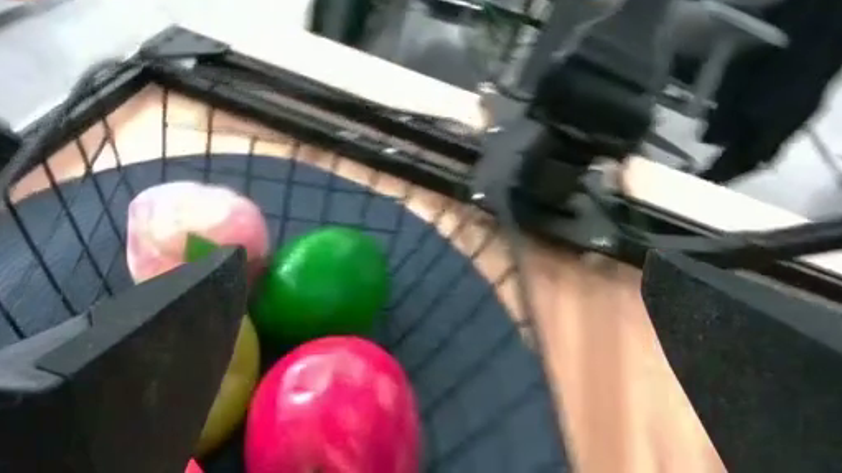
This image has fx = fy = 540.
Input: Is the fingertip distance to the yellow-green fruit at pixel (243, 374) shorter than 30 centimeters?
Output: Yes
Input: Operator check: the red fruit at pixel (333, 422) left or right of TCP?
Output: Left
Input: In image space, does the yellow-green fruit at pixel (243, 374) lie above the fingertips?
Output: No
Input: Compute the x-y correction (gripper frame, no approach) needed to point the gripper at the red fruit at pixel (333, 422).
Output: Left by 4.2 centimeters, down by 11.8 centimeters
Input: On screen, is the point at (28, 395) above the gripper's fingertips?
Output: No
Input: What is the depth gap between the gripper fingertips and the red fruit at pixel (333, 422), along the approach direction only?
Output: Approximately 8.0 centimeters
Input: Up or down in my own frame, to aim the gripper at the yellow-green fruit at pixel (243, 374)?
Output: Down
